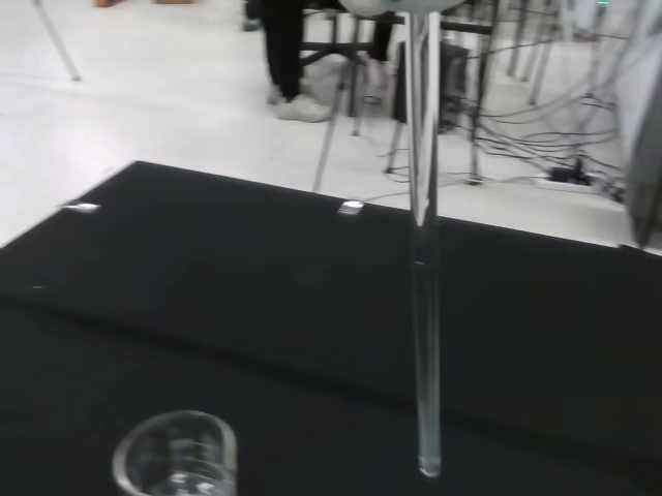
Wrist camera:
How far apart are point (449, 375) and point (283, 136) in real space, point to point? Tell me briefly.
Around 250.2 cm.
Which sits further from the lens, point (456, 375) or point (283, 136)? Tell me briefly.
Point (283, 136) sits farther back.
how far away is point (620, 75) from the camera in this shot
Tell me briefly.
About 321.6 cm from the camera.
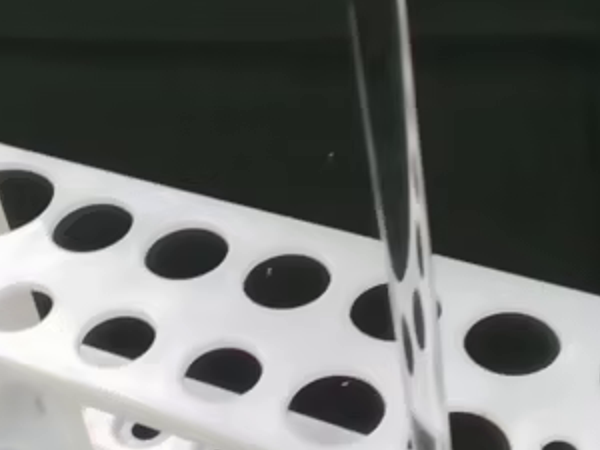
How far apart are point (593, 185) and point (157, 135) in real space, point to point? Tell me briefly.
Around 17.3 cm.
how far away is point (265, 191) from the camera in this shot
Tell me briefly.
About 46.4 cm from the camera.
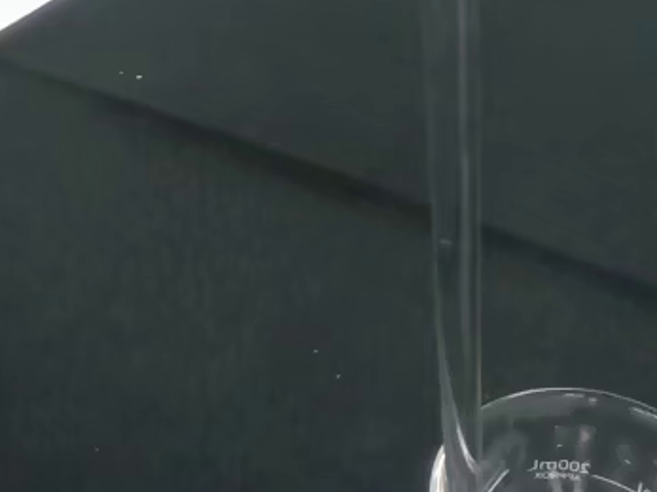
How far apart are point (532, 371) and point (351, 173) in real space, point to point? Tell me briefly.
Around 13.7 cm.
how far away is point (351, 173) from the camera in this shot
Tell me briefly.
About 51.3 cm from the camera.
